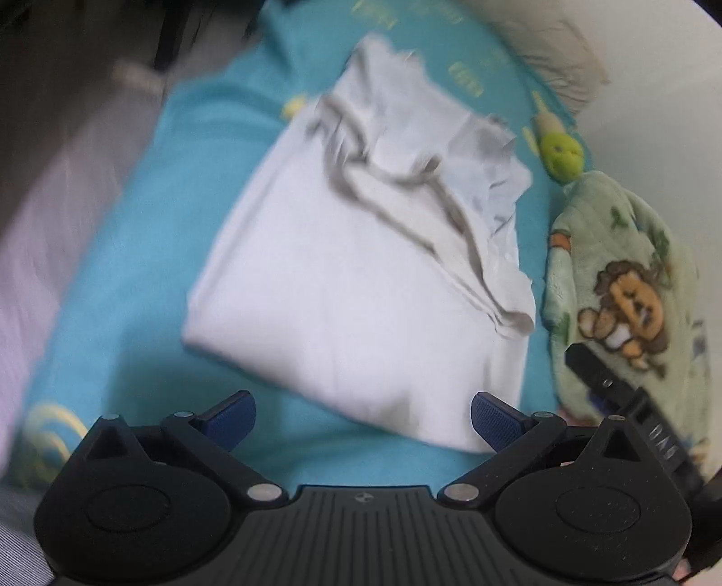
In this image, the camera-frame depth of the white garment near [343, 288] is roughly 24 cm.
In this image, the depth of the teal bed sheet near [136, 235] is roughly 19 cm.
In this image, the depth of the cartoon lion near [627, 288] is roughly 40 cm.
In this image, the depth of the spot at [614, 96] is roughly 88 cm.
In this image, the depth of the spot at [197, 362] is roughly 18 cm.
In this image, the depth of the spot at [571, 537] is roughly 4 cm.
